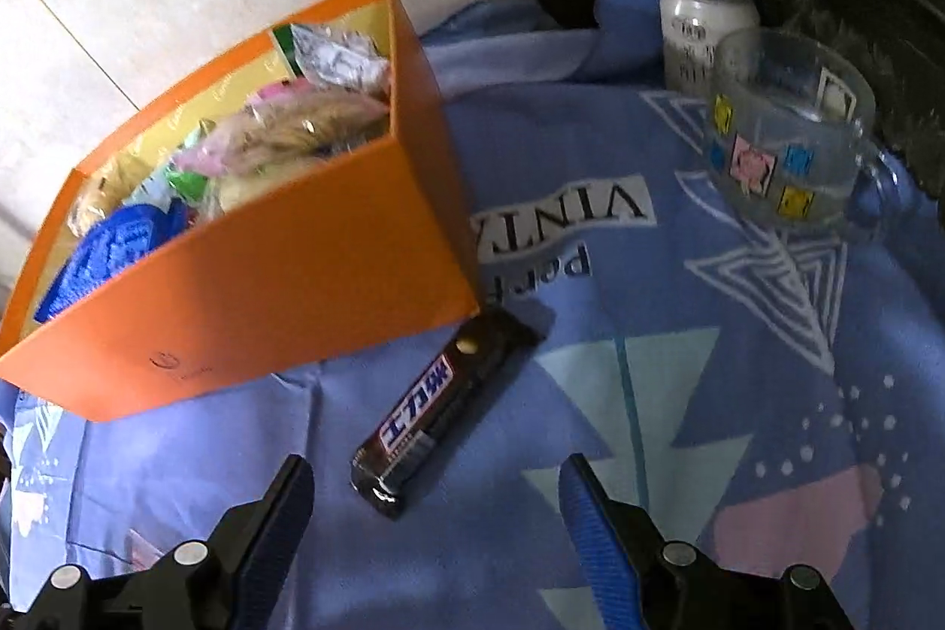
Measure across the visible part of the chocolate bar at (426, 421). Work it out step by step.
Real span ≈ 10.9 cm
Endpoints: (365, 498), (512, 315)
Span in pixels = √((512 − 365)² + (498 − 315)²) = 235 px
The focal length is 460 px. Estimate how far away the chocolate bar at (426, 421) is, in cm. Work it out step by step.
Depth = focal length × real span / span in pixels = 460 × 10.9 / 235 = 21.3 cm
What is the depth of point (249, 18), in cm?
30.0
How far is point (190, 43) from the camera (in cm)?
30.6
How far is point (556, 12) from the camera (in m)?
0.25
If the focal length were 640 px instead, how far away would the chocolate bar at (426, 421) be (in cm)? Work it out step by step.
Depth = focal length × real span / span in pixels = 640 × 10.9 / 235 = 29.7 cm
